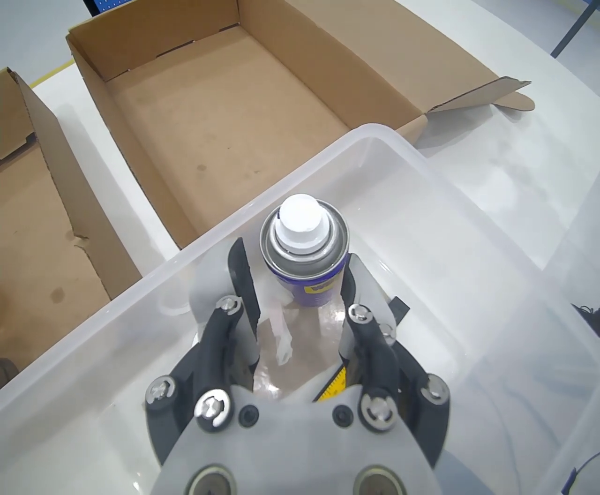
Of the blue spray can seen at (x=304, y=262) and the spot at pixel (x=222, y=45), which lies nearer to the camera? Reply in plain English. Between the blue spray can seen at (x=304, y=262) and the spot at pixel (x=222, y=45), the lens is nearest to the blue spray can seen at (x=304, y=262).
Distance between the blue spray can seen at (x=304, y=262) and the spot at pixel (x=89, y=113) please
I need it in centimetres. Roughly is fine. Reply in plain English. Between the blue spray can seen at (x=304, y=262) and the spot at pixel (x=89, y=113), the distance is 34 centimetres.
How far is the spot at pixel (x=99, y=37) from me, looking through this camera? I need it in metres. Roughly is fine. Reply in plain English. In camera coordinates, the spot at pixel (x=99, y=37) has a depth of 0.22 metres.
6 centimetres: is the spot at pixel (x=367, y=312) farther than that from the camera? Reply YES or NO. YES
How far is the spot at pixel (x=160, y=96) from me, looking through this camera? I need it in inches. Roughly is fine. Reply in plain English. The estimated depth of the spot at pixel (x=160, y=96) from the camera is 10 inches.
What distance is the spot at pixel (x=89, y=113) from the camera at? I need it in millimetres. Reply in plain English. The distance between the lens and the spot at pixel (x=89, y=113) is 250 millimetres.
